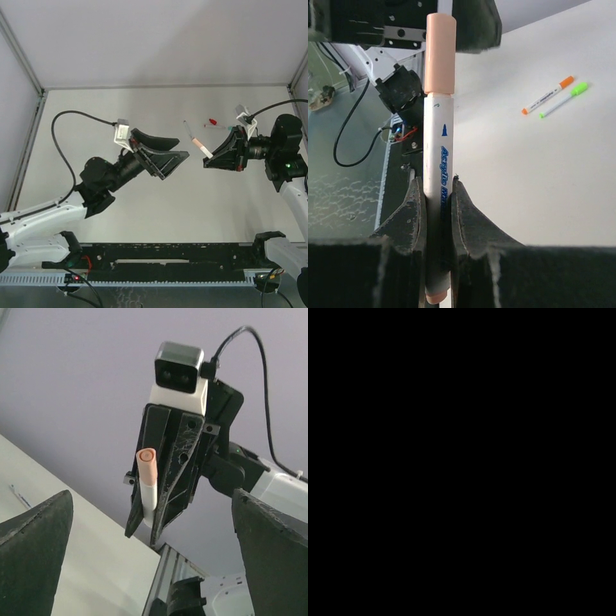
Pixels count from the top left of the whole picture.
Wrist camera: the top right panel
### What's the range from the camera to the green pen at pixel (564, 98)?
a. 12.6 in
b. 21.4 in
b.

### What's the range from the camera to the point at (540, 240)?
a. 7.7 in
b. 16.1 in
b.

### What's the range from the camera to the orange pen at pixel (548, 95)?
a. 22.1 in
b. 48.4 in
a.

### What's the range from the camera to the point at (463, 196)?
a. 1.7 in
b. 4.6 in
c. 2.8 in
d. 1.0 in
b.

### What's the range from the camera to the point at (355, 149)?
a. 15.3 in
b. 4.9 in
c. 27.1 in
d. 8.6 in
c.

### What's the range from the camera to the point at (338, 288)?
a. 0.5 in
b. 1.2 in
b.

